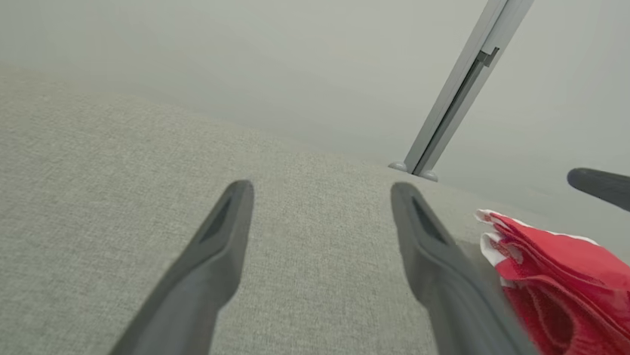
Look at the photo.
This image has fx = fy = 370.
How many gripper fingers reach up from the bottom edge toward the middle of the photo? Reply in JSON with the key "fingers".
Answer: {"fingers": 2}
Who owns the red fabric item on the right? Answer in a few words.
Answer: Can't tell from the photo.
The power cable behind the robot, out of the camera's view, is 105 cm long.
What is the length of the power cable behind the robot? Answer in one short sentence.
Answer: The power cable is 105 cm long.
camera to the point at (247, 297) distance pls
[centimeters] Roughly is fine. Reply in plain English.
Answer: It's 21 cm away.
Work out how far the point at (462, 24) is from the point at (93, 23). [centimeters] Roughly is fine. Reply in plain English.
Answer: They're about 62 cm apart.
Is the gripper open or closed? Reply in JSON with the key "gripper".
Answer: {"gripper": "open"}
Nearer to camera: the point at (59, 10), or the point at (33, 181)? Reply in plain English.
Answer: I'd say the point at (33, 181).
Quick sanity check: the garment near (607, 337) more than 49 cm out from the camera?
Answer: No.
